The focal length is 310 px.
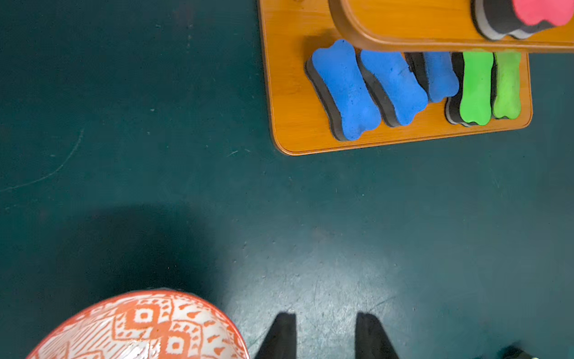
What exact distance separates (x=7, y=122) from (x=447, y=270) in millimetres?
355

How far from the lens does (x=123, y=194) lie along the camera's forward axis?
8.64 inches

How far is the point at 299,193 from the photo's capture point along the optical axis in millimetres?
249

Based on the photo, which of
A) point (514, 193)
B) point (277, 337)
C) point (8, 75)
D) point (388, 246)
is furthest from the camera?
point (514, 193)

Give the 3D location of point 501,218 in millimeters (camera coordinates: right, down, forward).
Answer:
(233, 40, 306)

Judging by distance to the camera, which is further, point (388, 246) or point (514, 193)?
point (514, 193)

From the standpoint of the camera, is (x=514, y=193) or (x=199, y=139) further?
(x=514, y=193)

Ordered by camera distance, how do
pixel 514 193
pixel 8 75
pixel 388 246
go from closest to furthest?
pixel 8 75
pixel 388 246
pixel 514 193

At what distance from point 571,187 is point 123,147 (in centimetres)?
47.2

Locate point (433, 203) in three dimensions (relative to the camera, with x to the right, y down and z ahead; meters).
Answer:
(0.144, 0.022, 0.283)

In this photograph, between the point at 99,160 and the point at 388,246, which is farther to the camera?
the point at 388,246

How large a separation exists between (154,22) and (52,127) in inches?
3.49

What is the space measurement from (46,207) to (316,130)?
0.594 ft

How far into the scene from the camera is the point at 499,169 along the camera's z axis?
11.92 inches

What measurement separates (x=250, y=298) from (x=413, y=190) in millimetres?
166

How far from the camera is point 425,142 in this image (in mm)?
277

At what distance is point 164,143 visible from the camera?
0.22 m

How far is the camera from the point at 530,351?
1.072ft

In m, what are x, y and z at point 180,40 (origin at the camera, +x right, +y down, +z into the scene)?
(-0.073, -0.092, 0.222)

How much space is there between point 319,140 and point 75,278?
18.3 centimetres

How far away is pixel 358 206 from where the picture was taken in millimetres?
263

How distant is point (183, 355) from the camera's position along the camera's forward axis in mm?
224

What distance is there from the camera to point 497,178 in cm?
30.3
